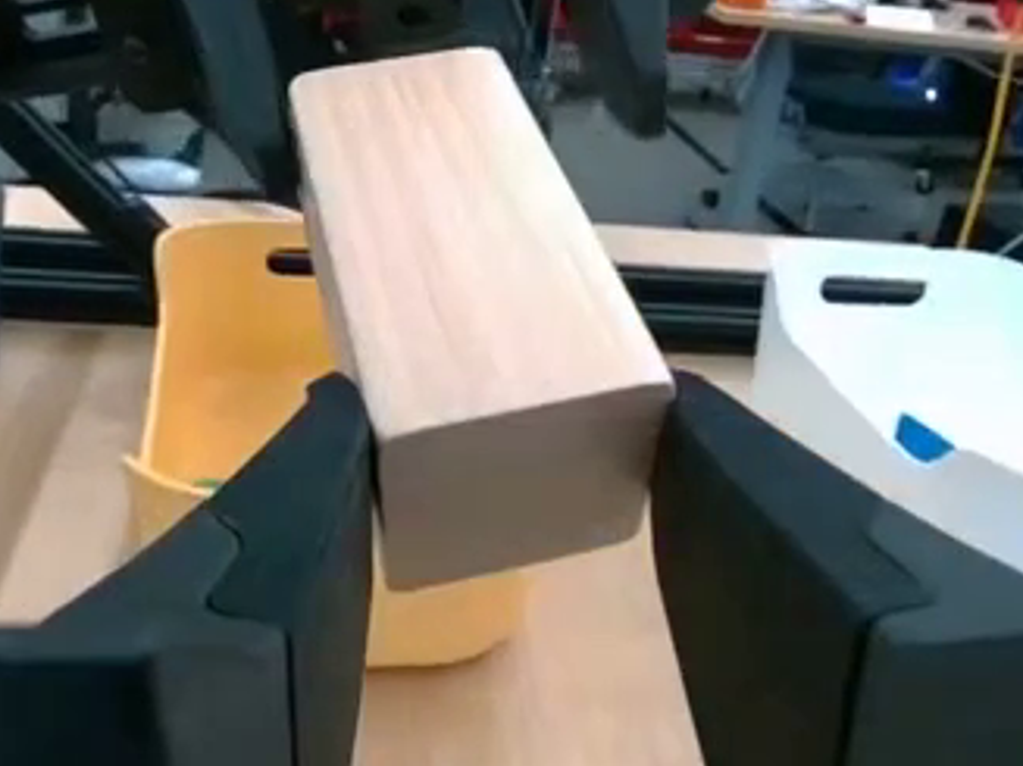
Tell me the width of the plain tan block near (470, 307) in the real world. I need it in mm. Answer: 30
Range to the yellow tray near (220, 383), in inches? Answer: 18
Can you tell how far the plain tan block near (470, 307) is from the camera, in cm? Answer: 10
